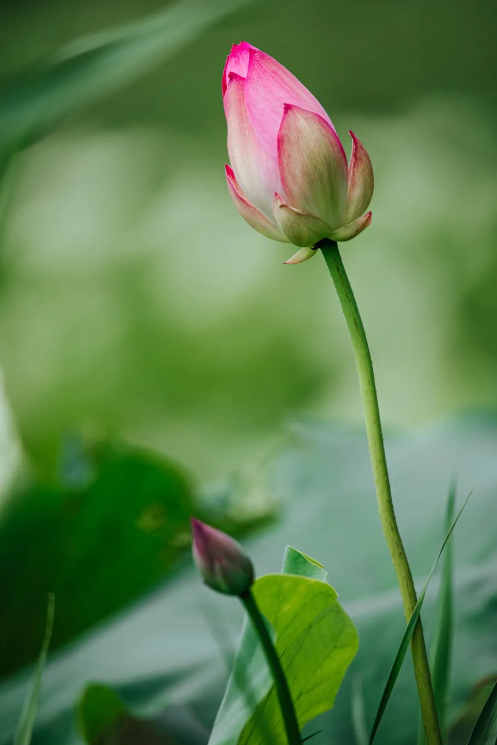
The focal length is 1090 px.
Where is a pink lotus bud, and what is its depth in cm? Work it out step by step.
Position in the image: (289, 157)
Edges: (232, 46), (335, 240)
Apparent size = √((335 - 232)² + (240 - 46)²) = 220 px
True size ≈ 10.5 cm
Distance = focal length × true size / apparent size = 1090 × 10.5 / 220 = 52.0 cm
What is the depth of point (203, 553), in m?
0.464
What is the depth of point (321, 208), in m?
0.513
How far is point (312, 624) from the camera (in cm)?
54.2
